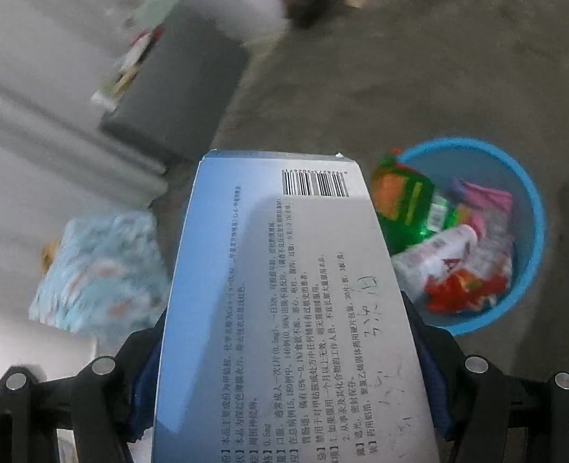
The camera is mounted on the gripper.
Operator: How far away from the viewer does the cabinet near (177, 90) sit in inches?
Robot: 44.6 in
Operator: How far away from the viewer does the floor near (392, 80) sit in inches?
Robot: 31.6 in
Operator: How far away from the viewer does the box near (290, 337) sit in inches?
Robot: 3.3 in
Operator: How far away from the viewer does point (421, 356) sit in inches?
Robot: 3.3 in
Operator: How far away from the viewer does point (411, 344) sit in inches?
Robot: 3.3 in
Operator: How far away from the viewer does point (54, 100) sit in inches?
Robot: 41.6 in
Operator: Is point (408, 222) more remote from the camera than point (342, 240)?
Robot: yes
